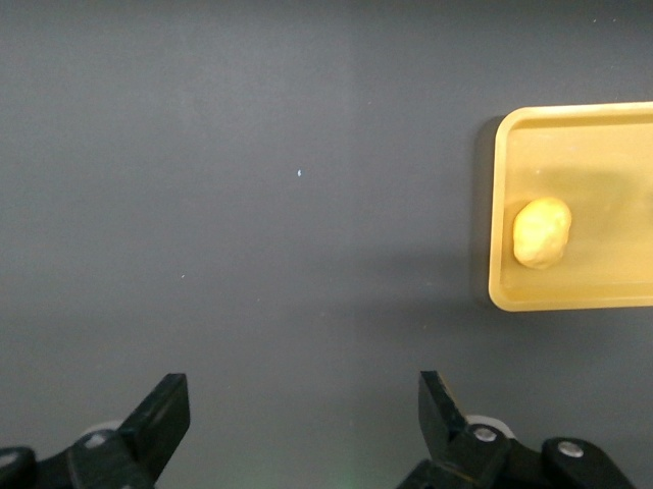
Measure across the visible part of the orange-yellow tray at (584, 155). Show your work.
True size ≈ 26.2 cm
Edge pixels: (570, 106), (570, 308)
Apparent size = 308 − 106 = 202 px
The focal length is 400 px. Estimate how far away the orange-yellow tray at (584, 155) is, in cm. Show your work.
Distance = focal length × true size / apparent size = 400 × 26.2 / 202 = 51.9 cm
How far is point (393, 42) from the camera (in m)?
0.48
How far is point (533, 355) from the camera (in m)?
0.58
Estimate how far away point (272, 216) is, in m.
0.54
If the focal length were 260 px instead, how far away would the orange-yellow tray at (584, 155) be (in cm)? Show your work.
Distance = focal length × true size / apparent size = 260 × 26.2 / 202 = 33.7 cm
